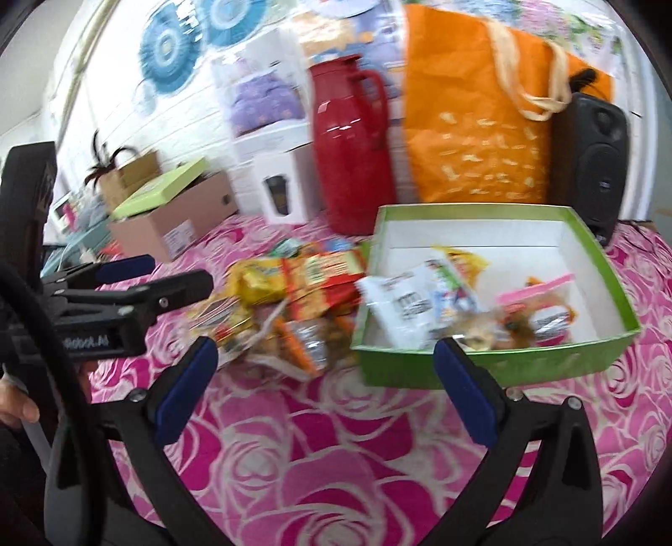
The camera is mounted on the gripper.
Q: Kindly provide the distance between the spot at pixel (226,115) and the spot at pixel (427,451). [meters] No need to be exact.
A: 0.66 m
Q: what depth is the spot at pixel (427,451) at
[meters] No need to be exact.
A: 0.15 m
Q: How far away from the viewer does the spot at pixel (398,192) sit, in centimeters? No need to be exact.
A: 49 cm
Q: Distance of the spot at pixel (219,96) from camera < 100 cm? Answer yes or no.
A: Yes
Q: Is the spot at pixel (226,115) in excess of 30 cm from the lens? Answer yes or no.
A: Yes
